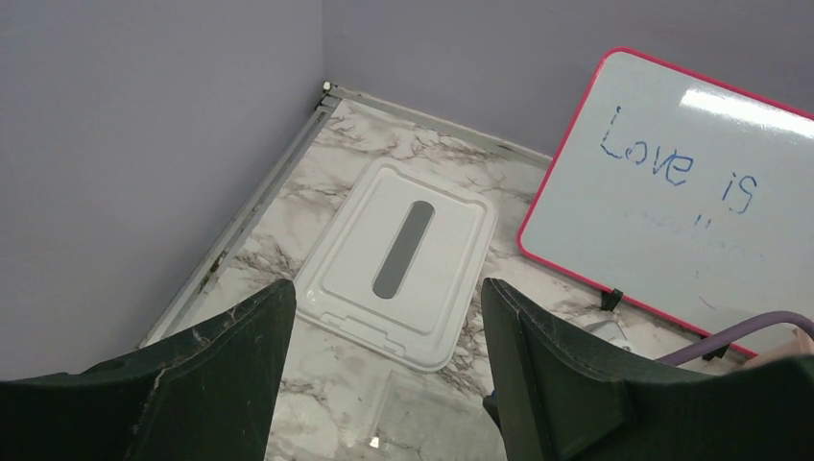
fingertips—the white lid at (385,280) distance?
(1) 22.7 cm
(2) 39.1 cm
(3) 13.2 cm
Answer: 2
